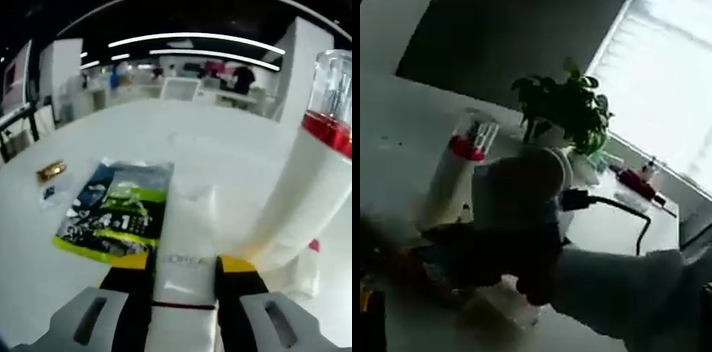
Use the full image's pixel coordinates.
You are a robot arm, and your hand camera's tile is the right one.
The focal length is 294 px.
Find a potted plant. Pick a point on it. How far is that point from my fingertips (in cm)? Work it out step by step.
Where the fingertips would meet: pixel (540, 269), depth ≈ 12.4 cm
Potted plant: pixel (562, 109), depth ≈ 101.4 cm
Forward = object depth - fingertip depth = 101.4 - 12.4 = 89.0 cm
Right of the fingertips ≈ 6.0 cm
Down from the fingertips ≈ -21.7 cm
Total distance = √(forward² + right² + down²) = √(89.0² + 6.0² + (-21.7)²) = 91.8 cm
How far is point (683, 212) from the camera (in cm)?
214.2
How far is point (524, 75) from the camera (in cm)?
276.8
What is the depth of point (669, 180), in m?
2.219
